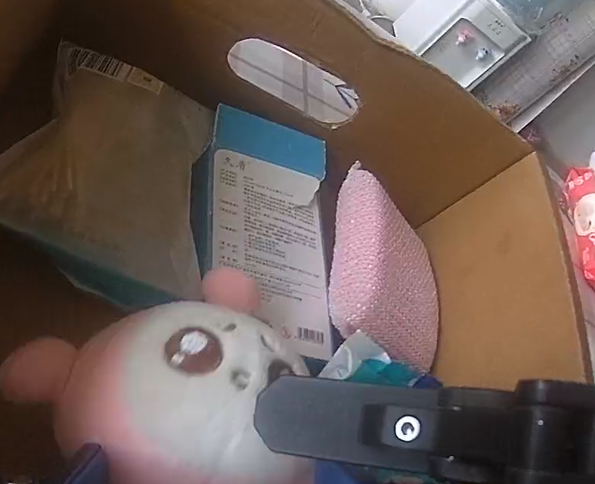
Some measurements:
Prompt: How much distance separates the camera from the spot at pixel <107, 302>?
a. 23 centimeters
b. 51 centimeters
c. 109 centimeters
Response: a

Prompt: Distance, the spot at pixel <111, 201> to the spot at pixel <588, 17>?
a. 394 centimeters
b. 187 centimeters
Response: b

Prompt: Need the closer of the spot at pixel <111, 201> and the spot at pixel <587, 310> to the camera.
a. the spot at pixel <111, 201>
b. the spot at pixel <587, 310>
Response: a

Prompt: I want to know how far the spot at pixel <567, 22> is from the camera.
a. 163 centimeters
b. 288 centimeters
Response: a

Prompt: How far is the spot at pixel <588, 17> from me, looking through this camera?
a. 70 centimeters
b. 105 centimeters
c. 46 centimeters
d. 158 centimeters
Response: d

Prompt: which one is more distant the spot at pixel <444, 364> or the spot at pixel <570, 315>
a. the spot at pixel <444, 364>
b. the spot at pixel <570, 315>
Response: a

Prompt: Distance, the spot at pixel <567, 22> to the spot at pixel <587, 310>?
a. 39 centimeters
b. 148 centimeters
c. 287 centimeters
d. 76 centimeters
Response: b

